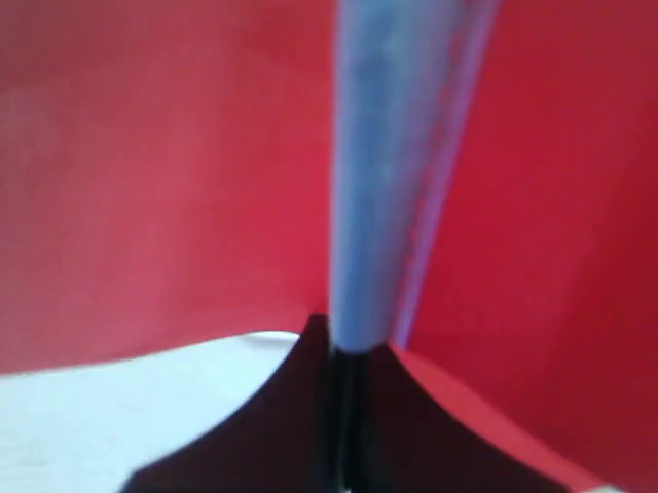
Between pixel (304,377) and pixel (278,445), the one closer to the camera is pixel (278,445).
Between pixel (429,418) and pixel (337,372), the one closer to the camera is pixel (429,418).
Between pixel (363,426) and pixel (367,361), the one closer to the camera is pixel (363,426).
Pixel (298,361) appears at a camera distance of 10 cm.
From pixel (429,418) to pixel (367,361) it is 2 cm.
